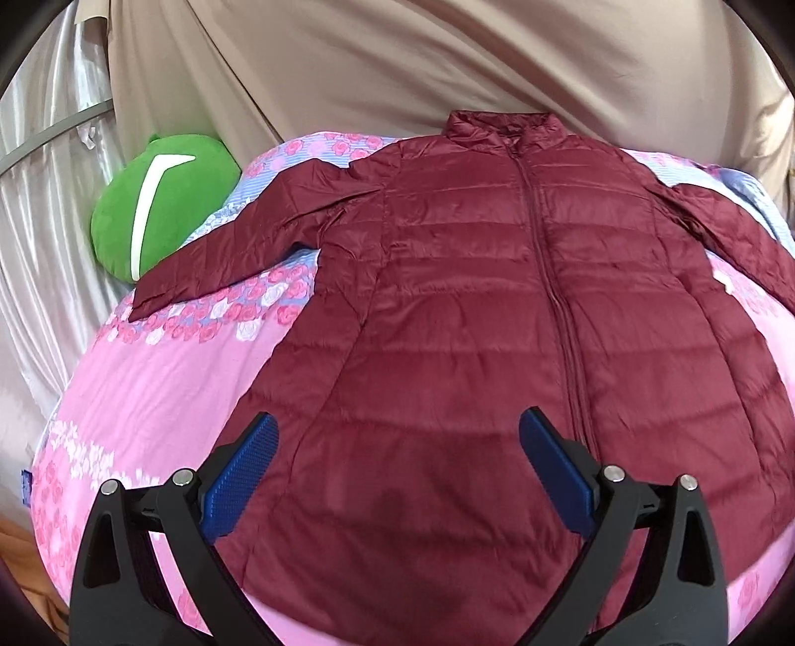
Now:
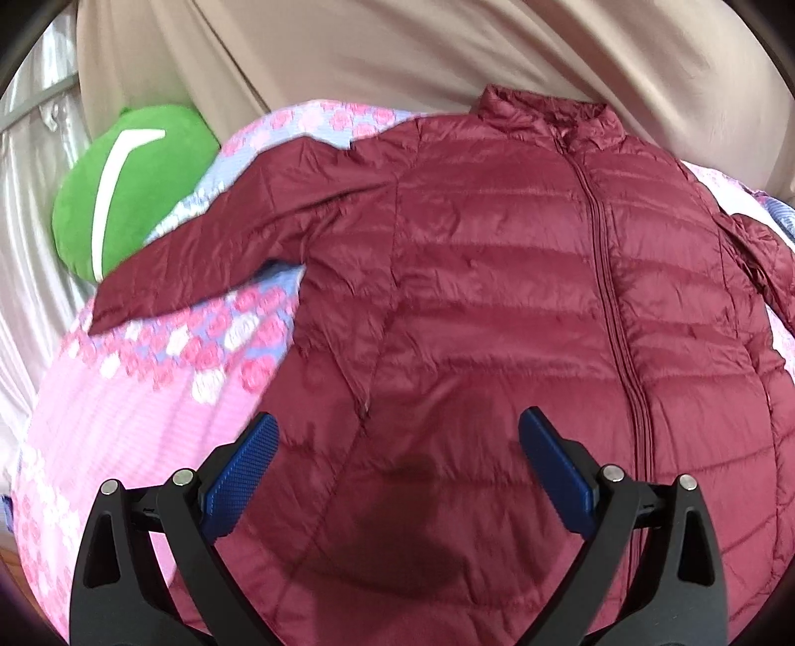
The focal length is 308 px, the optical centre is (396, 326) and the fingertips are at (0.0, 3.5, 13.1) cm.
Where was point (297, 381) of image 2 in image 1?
[318, 312]
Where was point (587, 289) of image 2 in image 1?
[520, 243]
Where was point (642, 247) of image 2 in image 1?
[570, 213]
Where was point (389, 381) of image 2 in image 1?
[380, 303]
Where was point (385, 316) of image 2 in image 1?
[378, 270]
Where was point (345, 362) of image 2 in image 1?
[351, 296]
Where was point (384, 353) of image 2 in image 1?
[377, 289]
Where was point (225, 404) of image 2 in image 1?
[263, 337]
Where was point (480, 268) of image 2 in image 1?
[442, 237]
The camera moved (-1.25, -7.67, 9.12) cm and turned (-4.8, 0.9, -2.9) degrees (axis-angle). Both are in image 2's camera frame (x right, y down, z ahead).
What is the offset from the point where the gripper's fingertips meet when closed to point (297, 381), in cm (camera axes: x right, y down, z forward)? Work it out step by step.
In image 1: (318, 312)
Lens distortion: small
With the camera's turn undone = (318, 312) rotated by (4.8, -0.9, 2.9) degrees = (314, 282)
Parallax in y = 282 - 381 = -99 px
Pixels from centre = 282 - 326 = -44 px
Depth = (focal length * move down - pixels from centre * move ahead) / parallax = (308 * (-7.67) - (-44) * 9.12) / (-99) = (-2362.36 - (-401.28)) / (-99) = -1961.08 / (-99) = 19.8 cm
Right of the camera ≈ -6.6 cm
Down from the camera ≈ 3.7 cm
From the fingertips = (right, down, depth) - fingertips = (-6.6, 3.7, 19.8) - (0.0, 3.5, 13.1) = (-6.6, 0.2, 6.7) cm
Would closing now pinch that exact spot? no
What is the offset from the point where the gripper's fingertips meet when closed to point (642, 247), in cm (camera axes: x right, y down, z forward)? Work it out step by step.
In image 1: (570, 213)
Lens distortion: too large to triangulate
Depth by eye ≈ 20.4 cm
Right of the camera ≈ 22.1 cm
Down from the camera ≈ -7.1 cm
From the fingertips = (right, down, depth) - fingertips = (22.1, -7.1, 20.4) - (0.0, 3.5, 13.1) = (22.1, -10.6, 7.3) cm
Would closing now pinch that exact spot? no
